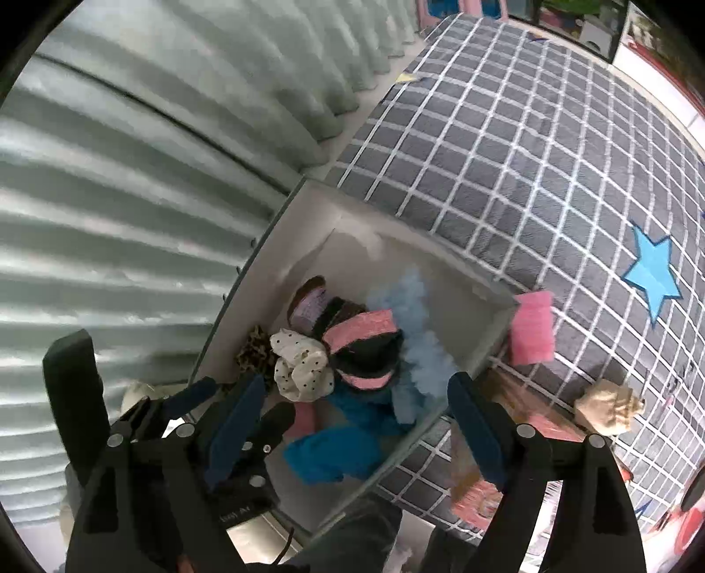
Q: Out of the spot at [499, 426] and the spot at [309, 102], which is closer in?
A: the spot at [499, 426]
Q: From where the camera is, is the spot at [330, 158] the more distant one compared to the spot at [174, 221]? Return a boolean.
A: true
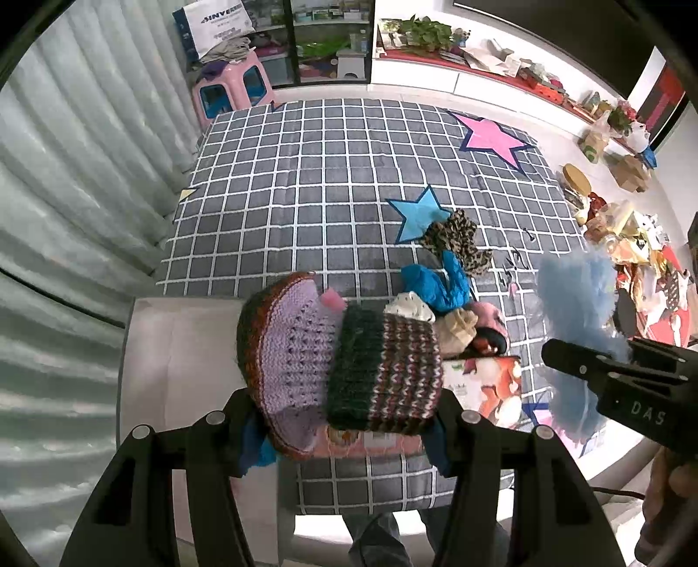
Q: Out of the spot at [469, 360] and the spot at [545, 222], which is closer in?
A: the spot at [469, 360]
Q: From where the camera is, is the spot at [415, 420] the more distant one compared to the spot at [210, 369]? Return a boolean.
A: false
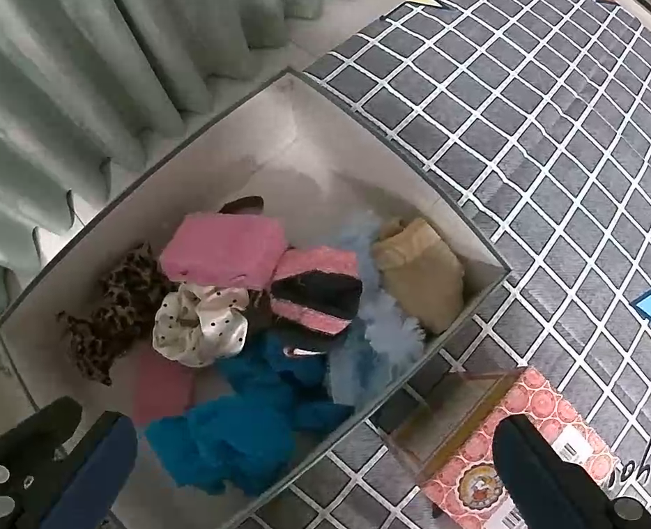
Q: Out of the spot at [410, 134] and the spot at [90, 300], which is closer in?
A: the spot at [90, 300]
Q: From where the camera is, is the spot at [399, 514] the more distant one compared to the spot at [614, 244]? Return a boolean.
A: false
